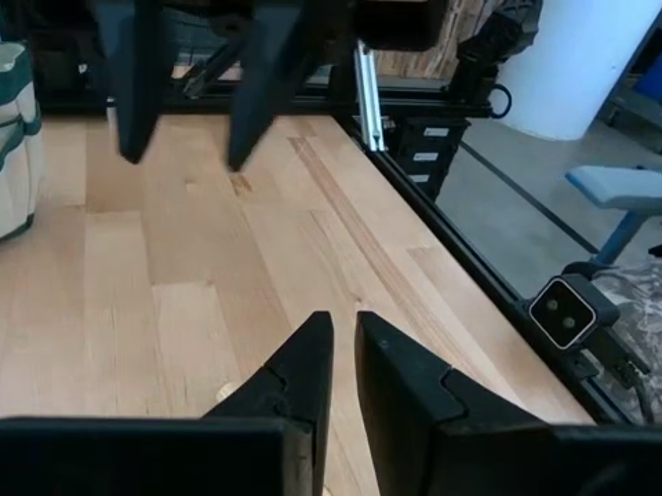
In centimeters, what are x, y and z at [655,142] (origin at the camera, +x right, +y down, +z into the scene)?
(227.8, -74.2, 329.6)

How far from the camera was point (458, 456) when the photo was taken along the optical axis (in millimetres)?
53

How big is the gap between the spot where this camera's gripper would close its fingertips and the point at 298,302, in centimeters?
25.1

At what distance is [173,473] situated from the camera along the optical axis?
0.035 m

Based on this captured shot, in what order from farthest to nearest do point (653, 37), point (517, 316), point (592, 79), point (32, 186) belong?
point (653, 37) → point (592, 79) → point (517, 316) → point (32, 186)

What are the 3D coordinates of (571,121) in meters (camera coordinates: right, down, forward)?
(1.582, -0.833, 3.060)

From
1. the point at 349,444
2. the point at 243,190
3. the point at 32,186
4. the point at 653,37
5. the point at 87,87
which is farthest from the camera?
the point at 653,37

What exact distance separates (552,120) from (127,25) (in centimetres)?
335.9

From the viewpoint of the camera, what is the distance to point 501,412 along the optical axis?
6.2cm

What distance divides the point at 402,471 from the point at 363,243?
1.214 feet

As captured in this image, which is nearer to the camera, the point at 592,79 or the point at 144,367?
the point at 144,367

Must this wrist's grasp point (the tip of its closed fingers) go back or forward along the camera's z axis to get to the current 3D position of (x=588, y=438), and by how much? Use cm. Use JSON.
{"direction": "back", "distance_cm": 7.4}

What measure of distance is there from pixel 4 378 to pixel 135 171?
0.830 feet

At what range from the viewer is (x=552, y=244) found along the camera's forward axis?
6.872ft

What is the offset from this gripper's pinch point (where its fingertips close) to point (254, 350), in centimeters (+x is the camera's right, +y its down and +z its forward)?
(-5.7, 5.2, 20.2)

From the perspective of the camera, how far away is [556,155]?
295.3 cm

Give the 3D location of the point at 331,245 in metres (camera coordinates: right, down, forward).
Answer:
(0.000, -0.002, 0.424)

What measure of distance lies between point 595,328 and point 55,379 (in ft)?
1.214

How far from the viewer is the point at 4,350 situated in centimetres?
26.8

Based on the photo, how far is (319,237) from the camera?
0.430m

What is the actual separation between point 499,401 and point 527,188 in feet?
8.712

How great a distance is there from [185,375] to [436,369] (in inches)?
9.69

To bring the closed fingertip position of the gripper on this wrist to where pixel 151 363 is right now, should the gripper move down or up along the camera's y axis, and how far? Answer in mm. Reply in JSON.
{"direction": "down", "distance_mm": 56}

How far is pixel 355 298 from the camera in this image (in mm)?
375

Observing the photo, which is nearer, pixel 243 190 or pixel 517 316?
pixel 517 316

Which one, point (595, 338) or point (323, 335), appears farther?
point (595, 338)

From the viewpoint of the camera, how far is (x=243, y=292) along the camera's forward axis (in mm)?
353
